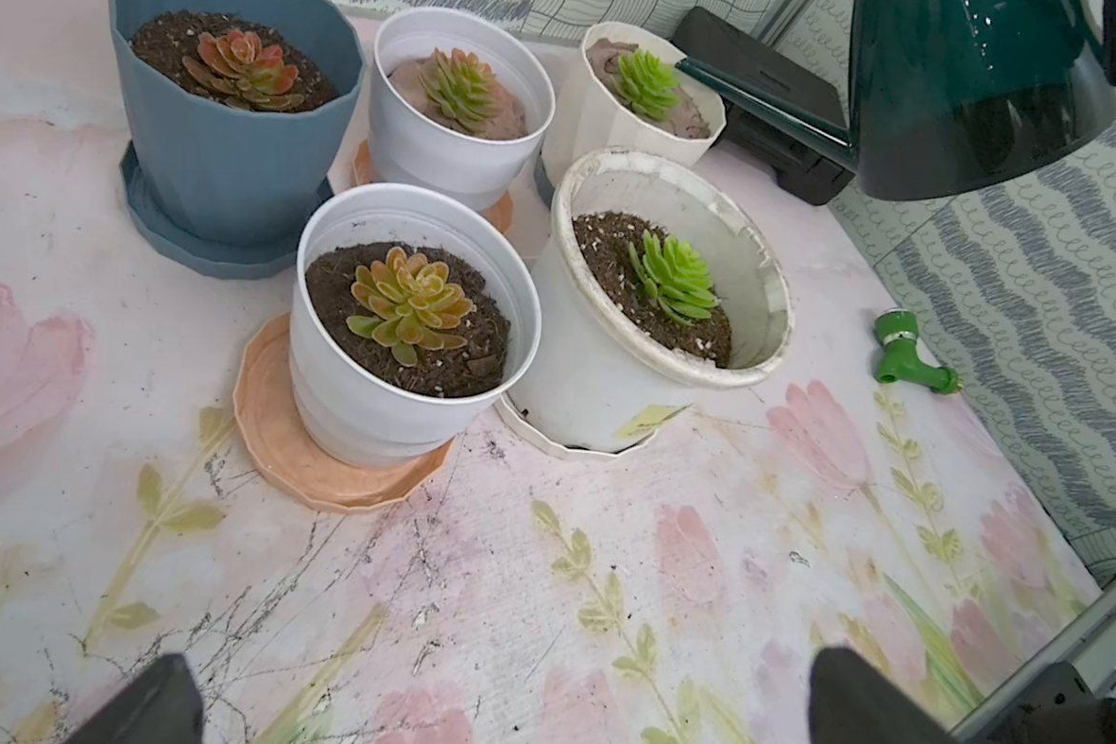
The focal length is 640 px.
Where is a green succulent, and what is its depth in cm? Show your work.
Location: (671, 268)
Edge pixels: (653, 233), (695, 319)
Apparent size = √((695 - 653)² + (319 - 233)²) = 96 px
Actual size ≈ 5.8 cm
Depth = focal length × actual size / apparent size = 640 × 5.8 / 96 = 38.7 cm
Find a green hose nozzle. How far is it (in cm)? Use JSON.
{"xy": [898, 327], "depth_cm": 66.9}
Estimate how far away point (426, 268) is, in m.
0.337
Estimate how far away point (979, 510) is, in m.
0.603
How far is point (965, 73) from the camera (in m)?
0.444
